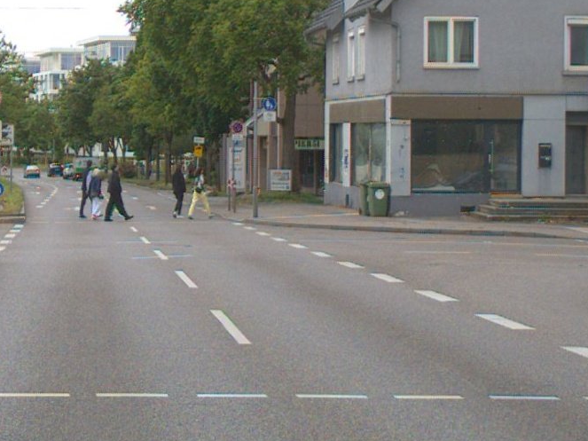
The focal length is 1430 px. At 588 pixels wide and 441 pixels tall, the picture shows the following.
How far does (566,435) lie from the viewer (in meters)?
8.84

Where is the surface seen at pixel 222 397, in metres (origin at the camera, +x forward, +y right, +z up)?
(9.82, -0.49, -1.16)

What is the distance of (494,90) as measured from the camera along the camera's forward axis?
4490 cm

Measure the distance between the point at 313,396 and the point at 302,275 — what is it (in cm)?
1148

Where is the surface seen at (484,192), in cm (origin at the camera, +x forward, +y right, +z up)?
(4495, 581, 82)

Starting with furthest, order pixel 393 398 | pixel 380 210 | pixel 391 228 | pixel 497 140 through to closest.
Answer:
pixel 497 140, pixel 380 210, pixel 391 228, pixel 393 398

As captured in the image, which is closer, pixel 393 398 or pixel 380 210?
pixel 393 398

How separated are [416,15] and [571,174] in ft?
22.5

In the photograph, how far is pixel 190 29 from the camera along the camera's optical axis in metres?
61.4

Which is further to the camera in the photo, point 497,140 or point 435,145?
point 435,145

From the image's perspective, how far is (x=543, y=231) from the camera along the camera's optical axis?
37.7 metres

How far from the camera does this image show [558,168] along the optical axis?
45.3 metres

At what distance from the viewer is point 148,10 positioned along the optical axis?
205 ft

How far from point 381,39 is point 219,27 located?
14024mm

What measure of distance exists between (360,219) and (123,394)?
3215 cm

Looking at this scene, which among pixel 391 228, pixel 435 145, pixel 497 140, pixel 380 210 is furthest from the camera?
pixel 435 145

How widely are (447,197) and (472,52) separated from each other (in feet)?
14.2

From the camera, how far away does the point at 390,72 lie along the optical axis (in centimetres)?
4467

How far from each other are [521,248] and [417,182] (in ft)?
42.8

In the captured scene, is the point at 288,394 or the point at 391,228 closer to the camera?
the point at 288,394

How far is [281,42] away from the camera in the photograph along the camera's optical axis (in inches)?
2304

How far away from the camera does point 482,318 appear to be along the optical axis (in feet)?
52.3

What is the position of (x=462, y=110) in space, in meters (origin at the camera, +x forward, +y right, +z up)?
(44.68, 5.12, 3.22)
